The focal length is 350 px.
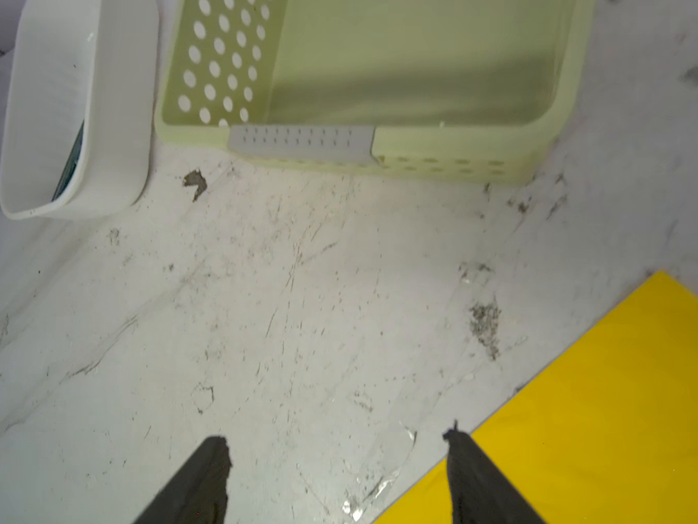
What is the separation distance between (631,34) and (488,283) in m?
0.133

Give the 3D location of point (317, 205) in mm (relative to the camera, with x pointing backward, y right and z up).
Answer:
(-244, -23, 37)

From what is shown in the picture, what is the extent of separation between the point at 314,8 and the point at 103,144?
0.632 ft

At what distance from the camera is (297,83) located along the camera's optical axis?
0.847 feet

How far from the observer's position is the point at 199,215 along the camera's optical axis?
0.294 meters

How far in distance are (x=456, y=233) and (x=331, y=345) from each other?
0.101 meters

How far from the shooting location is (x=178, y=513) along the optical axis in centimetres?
6.7

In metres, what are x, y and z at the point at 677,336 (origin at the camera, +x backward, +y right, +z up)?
(-0.158, 0.141, -0.030)

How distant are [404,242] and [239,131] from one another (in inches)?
4.32

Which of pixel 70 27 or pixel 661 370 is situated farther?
pixel 70 27

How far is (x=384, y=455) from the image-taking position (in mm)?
207

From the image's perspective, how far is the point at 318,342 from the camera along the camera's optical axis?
233 mm

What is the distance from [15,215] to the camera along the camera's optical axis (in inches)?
12.05

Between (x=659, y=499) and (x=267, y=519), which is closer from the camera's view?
(x=659, y=499)

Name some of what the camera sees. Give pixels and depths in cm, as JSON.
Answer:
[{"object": "yellow paper napkin", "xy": [648, 436], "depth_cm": 15.9}]

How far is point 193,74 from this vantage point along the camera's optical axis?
8.41 inches

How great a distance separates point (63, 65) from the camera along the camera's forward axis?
37.4 centimetres
